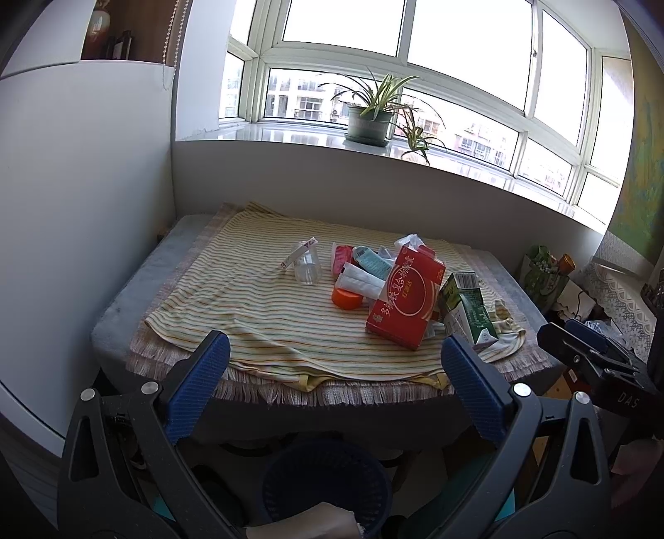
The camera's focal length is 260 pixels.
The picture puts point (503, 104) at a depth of one hundred six centimetres.
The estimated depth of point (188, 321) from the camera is thirty centimetres.
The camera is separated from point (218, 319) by thirty-one centimetres.
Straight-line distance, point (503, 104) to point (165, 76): one hundred sixty-four centimetres.
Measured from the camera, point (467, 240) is sixty-seven centimetres away.
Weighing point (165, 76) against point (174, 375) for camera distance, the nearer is point (174, 375).
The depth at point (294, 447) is forty-one centimetres.
